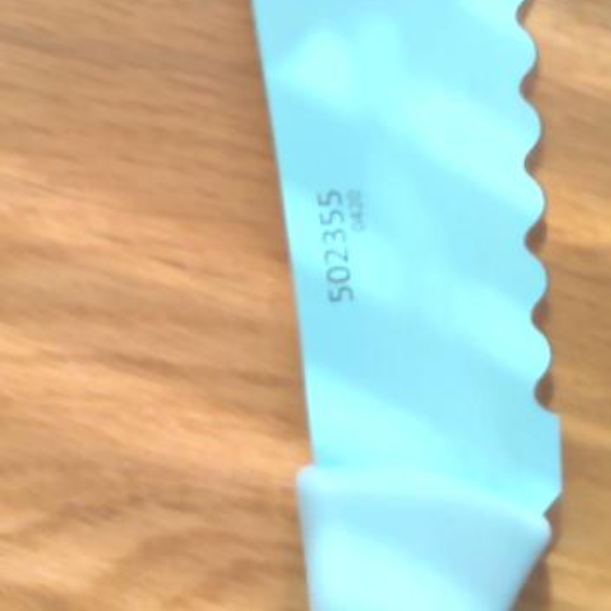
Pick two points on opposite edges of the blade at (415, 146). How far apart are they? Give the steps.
Actual size ≈ 3.5 cm
Edge pixels: (278, 161), (538, 133)
Size in the image = √((538 − 278)² + (161 − 133)²) = 262 px
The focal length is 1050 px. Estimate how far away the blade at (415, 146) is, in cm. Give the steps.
Distance from the camera = focal length × actual size ÷ size in the image = 1050 × 3.5 ÷ 262 = 14.0 cm
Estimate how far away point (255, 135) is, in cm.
14.5
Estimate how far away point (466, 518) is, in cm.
13.5
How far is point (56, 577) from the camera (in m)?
0.145
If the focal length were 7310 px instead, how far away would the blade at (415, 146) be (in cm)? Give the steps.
Distance from the camera = focal length × actual size ÷ size in the image = 7310 × 3.5 ÷ 262 = 97.7 cm
